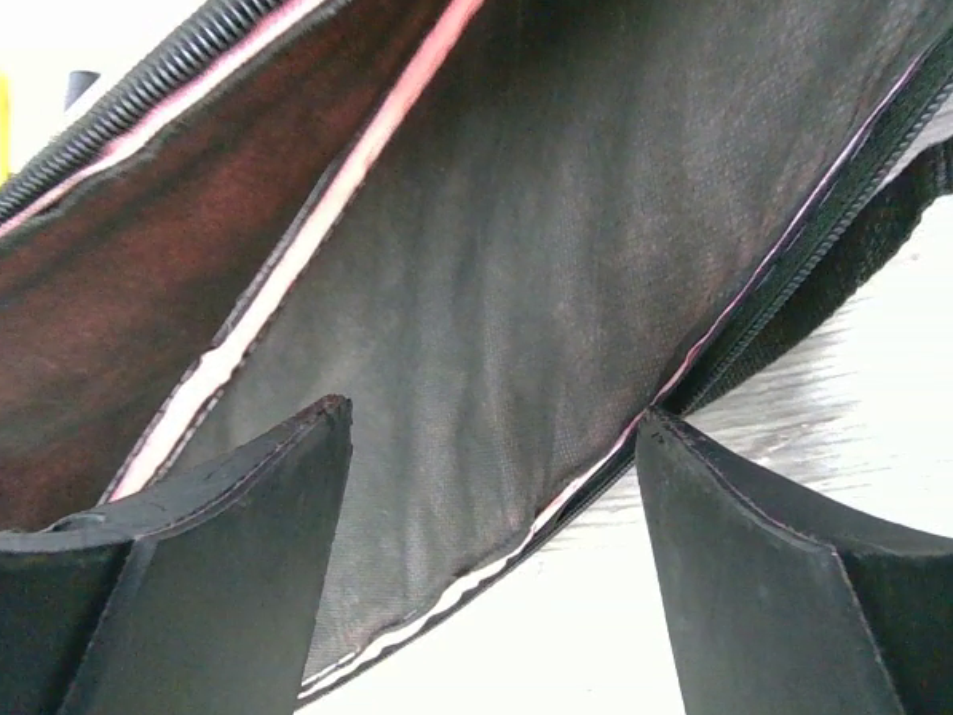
| tool tip to the black webbing strap @ (937, 173) along axis (m) | 0.066 |
| axial distance tip to the bag @ (516, 205) (m) | 0.108 |
| the black webbing strap @ (937, 173) lateral side | right |
| hand lateral shift for the bag @ (516, 205) (m; count left as positive) | -0.008 |
